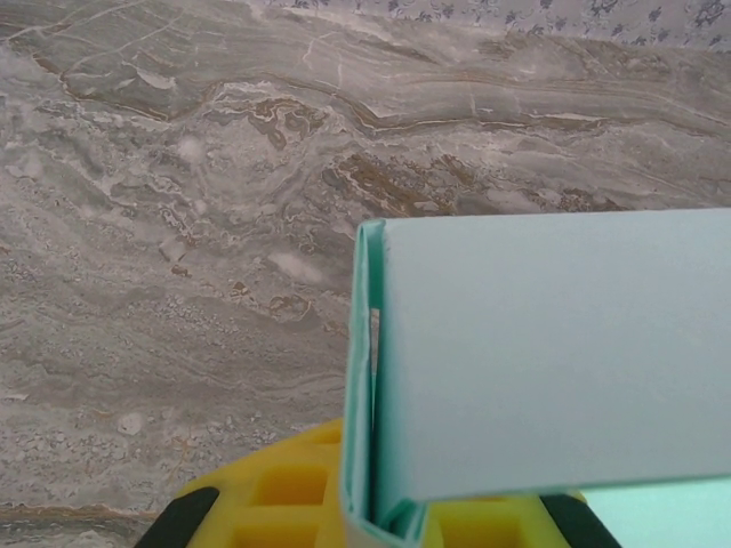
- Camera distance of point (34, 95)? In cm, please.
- 29.2cm.
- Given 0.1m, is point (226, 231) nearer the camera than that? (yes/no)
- No.
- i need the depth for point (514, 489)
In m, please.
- 0.062m.
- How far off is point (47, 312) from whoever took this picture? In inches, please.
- 9.0in.
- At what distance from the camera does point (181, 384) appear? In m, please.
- 0.221m.
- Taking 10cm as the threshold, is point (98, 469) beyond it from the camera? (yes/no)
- Yes.
